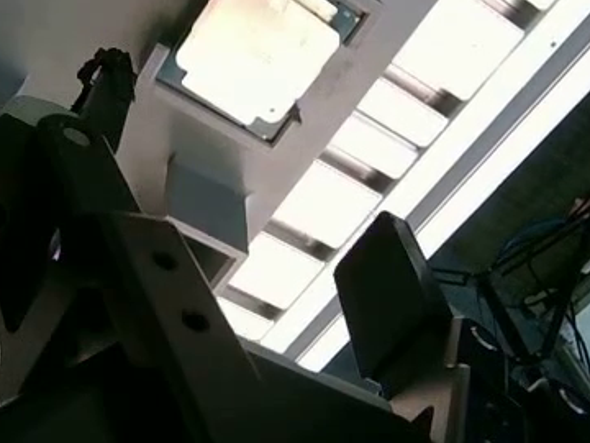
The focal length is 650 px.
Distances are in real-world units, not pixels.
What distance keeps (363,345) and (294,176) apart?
0.403 ft

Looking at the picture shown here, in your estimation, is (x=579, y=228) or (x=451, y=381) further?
(x=579, y=228)

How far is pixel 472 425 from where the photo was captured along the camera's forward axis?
0.10m

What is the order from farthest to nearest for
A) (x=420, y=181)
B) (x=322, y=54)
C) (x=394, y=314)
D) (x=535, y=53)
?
(x=420, y=181) → (x=535, y=53) → (x=322, y=54) → (x=394, y=314)

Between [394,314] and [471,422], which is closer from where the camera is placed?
[471,422]

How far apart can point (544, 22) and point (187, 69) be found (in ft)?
0.42

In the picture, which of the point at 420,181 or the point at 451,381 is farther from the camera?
the point at 420,181

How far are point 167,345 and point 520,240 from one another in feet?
4.33

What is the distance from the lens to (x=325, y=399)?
9.2cm

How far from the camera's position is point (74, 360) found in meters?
0.10

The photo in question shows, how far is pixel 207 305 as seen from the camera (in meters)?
0.09

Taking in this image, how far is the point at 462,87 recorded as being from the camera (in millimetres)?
250

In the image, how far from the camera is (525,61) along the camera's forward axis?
0.25 meters

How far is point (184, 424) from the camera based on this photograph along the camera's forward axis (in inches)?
2.80

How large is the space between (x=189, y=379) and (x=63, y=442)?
0.01 metres

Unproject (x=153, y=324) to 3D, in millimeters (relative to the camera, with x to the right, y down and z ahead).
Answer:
(-17, 12, 77)

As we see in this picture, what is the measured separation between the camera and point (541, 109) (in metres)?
0.26

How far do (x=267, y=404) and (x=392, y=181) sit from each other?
20.4cm

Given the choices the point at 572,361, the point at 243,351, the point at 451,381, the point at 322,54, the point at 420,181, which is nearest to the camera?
the point at 243,351

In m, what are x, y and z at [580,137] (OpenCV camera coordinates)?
(0.513, -0.154, 1.247)

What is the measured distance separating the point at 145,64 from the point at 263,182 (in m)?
0.07

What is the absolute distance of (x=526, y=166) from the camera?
1270mm

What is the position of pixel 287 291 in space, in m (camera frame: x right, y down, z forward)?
(-0.004, 0.031, 0.296)
